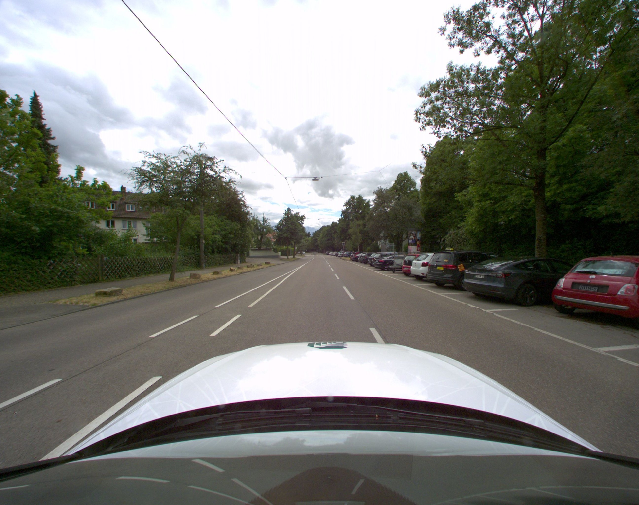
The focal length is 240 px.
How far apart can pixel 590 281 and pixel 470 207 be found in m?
19.0

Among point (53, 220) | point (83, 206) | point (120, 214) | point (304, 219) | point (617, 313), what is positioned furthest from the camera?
point (304, 219)

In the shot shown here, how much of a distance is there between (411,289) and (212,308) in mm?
7341

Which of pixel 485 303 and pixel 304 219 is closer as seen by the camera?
pixel 485 303

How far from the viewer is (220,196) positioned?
539 inches

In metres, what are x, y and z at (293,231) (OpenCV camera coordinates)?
(-5.88, -3.65, 45.59)

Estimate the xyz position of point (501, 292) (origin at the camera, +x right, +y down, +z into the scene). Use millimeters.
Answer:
(5209, 1184, 7016)

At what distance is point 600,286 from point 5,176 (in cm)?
1763

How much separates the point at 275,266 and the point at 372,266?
10.8 m

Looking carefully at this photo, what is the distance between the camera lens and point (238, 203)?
26.1m

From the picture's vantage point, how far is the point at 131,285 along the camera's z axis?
10.9 meters

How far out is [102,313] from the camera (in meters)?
6.50

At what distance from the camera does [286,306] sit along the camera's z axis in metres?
6.97

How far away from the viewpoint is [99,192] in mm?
14985

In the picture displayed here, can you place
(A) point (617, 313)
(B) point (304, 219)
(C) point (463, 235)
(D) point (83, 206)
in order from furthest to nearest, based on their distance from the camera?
(B) point (304, 219)
(C) point (463, 235)
(D) point (83, 206)
(A) point (617, 313)

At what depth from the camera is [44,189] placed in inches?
368

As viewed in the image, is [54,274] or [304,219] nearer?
[54,274]

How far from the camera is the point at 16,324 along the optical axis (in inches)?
217

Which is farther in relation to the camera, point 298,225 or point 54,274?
point 298,225

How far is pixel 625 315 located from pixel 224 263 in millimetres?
26384

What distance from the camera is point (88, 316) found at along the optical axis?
6.17 metres

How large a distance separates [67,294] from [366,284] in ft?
37.8

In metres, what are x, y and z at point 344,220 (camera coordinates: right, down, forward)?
(5.01, -7.46, 58.67)
